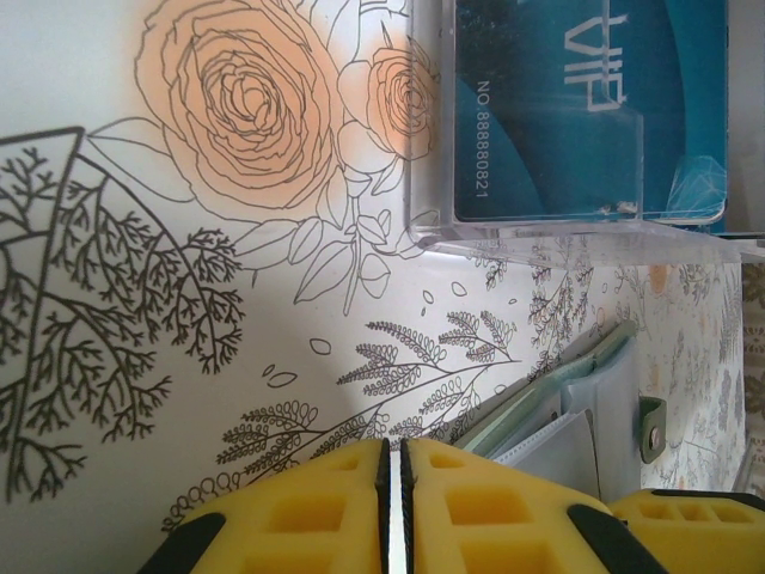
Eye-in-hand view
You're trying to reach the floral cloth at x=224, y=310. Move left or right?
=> Left
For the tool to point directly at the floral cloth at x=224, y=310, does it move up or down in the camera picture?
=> Up
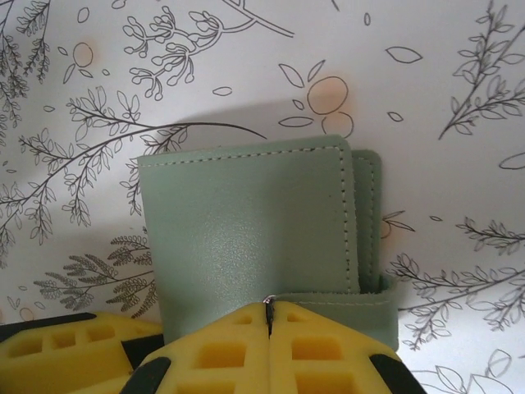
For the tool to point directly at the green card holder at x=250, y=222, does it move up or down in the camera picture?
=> Up
